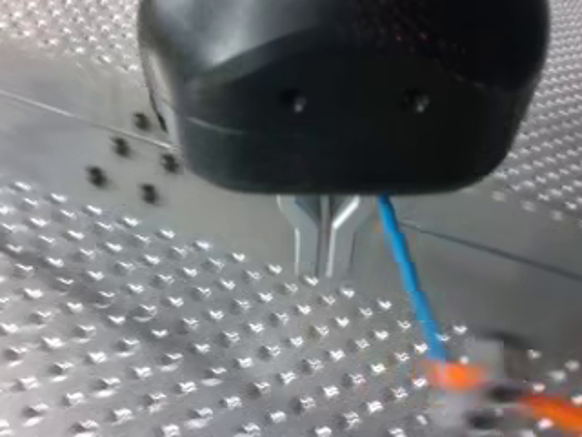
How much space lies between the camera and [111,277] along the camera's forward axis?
26.5cm

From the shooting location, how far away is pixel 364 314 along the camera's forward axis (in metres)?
0.284

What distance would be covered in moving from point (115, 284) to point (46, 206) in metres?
0.063

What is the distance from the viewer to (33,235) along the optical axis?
27.3 cm

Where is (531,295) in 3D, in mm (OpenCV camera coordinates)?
(137, 44, 317)

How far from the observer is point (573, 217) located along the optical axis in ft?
1.244

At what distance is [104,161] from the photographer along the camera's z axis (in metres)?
0.322

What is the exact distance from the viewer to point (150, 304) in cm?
25.9

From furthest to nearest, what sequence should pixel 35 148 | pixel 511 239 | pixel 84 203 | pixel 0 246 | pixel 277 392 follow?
pixel 511 239, pixel 35 148, pixel 84 203, pixel 0 246, pixel 277 392

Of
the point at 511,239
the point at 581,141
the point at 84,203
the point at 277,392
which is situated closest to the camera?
the point at 277,392

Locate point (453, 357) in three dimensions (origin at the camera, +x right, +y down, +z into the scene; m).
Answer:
(0.080, 0.069, 0.274)

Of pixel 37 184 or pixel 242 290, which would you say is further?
pixel 37 184

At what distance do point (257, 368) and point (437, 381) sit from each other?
8.6 cm

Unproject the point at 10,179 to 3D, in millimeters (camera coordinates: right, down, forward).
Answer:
(-151, -21, 296)

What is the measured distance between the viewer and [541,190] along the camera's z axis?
395mm

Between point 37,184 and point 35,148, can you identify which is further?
point 35,148

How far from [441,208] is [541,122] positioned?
171 millimetres

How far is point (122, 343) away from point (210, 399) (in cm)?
4.6

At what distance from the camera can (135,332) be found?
247 millimetres

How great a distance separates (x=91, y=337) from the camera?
241 mm

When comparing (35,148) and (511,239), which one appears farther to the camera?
(511,239)

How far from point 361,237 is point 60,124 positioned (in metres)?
0.194

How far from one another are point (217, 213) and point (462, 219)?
0.514ft
